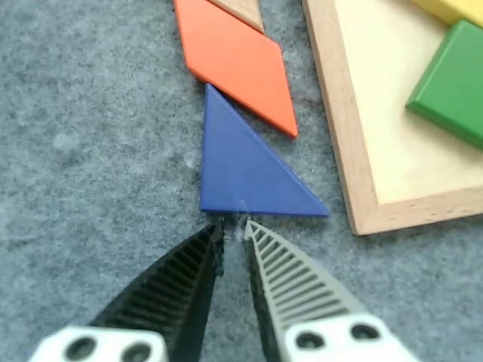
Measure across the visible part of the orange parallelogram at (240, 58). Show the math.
Actual span ~ 2.5 cm
Opposite edges: (221, 90), (258, 31)
Span in the image = sqrt((258 - 221)**2 + (90 - 31)**2) = 70 px
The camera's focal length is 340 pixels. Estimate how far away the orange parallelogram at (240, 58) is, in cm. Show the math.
Depth = focal length * actual span / span in the image = 340 * 2.5 / 70 = 12.1 cm
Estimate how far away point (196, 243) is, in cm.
11.5
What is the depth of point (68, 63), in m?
0.138
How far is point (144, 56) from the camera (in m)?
0.137
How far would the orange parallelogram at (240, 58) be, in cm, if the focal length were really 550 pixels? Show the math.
Depth = focal length * actual span / span in the image = 550 * 2.5 / 70 = 19.6 cm
